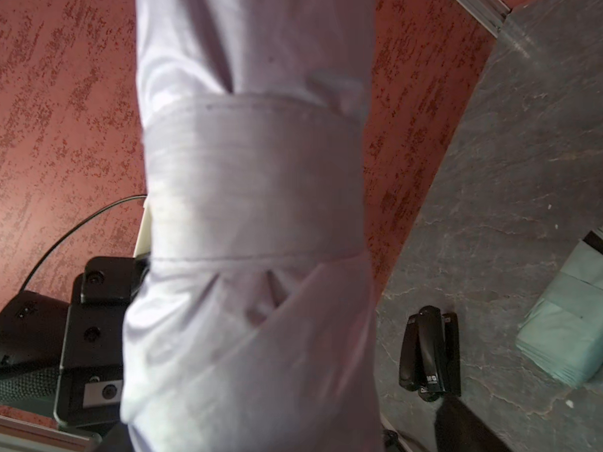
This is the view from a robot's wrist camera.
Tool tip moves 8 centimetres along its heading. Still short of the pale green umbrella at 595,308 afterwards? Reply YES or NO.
YES
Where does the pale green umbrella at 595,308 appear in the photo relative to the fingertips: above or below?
Above.
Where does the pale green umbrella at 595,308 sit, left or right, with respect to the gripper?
Right.
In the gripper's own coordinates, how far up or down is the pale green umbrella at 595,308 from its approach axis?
Down by 10.9 centimetres.
